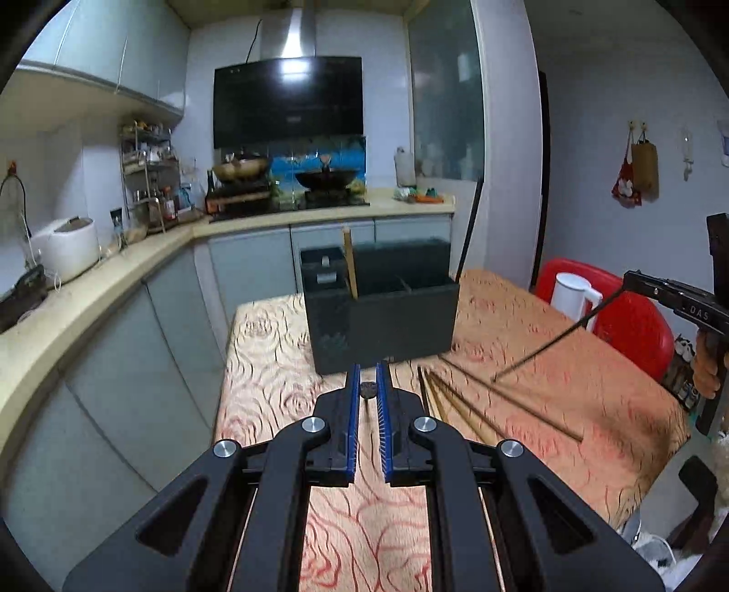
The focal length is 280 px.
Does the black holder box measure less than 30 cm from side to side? yes
